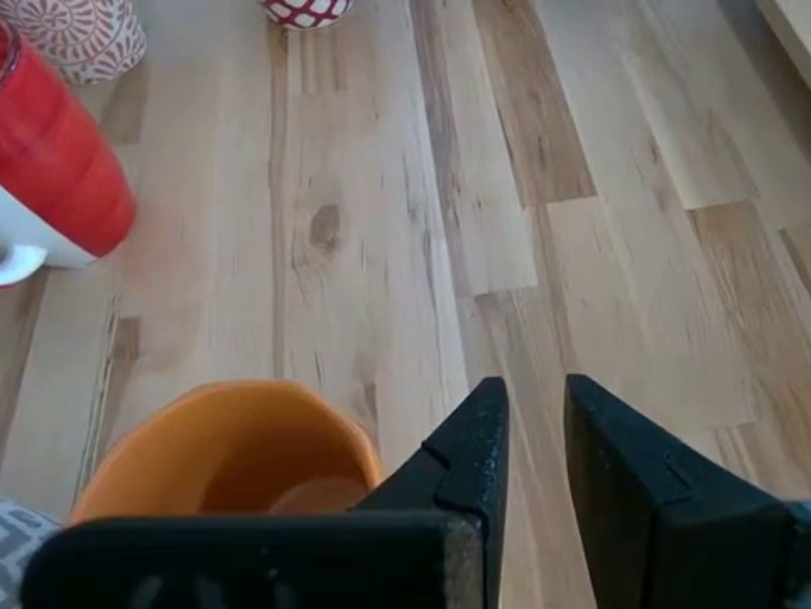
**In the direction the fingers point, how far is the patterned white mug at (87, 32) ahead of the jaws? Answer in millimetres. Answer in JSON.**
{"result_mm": 282}

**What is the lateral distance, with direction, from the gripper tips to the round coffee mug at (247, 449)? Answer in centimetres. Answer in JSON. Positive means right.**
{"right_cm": -9.6}

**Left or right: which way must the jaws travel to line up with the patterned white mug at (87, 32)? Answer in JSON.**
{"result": "left"}

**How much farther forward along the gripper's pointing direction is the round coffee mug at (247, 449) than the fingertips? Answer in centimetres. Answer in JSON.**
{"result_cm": 6.9}

